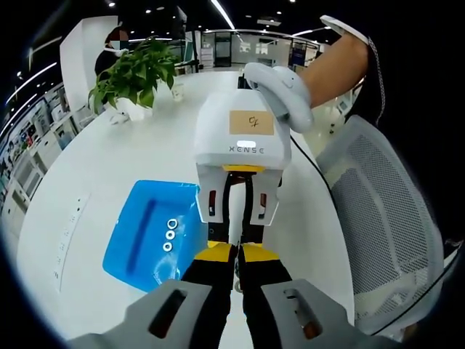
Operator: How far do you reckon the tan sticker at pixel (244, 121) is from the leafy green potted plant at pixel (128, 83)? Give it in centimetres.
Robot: ~54.1 centimetres.
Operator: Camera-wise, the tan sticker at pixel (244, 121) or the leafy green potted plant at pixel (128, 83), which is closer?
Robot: The tan sticker.
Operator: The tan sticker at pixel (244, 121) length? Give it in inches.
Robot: ~1.0 inches.
